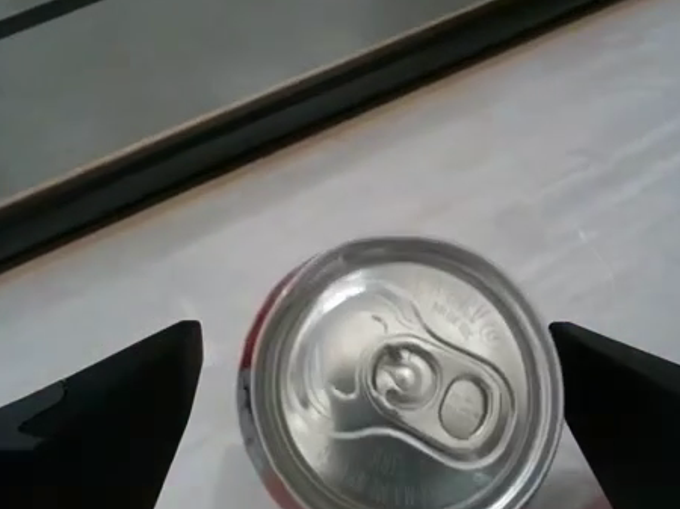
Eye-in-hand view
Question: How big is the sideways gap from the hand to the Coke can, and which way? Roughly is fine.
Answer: Right: 3 mm

